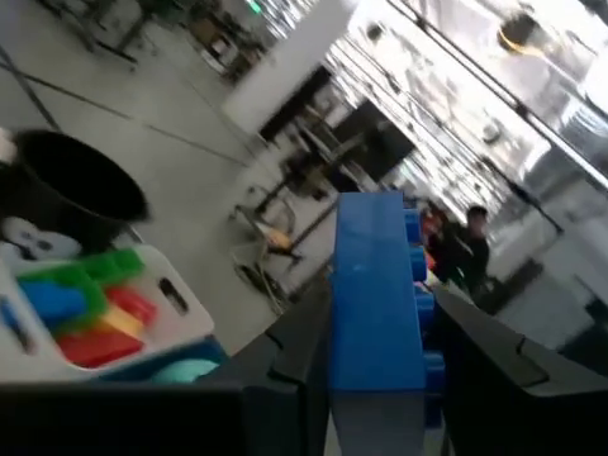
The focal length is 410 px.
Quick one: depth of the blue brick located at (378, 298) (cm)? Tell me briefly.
The depth of the blue brick located at (378, 298) is 9.4 cm.
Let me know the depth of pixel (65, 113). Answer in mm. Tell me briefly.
Pixel (65, 113) lies at roughly 2894 mm from the camera.
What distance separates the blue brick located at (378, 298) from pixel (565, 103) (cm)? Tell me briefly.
distance from the blue brick located at (378, 298) to pixel (565, 103) is roughly 446.2 cm
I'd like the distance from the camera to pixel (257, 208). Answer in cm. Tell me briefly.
In camera coordinates, pixel (257, 208) has a depth of 393.1 cm.
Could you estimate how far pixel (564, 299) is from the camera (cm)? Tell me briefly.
Measured from the camera, pixel (564, 299) is 405.6 cm away.
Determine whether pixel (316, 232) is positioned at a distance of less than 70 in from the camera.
No
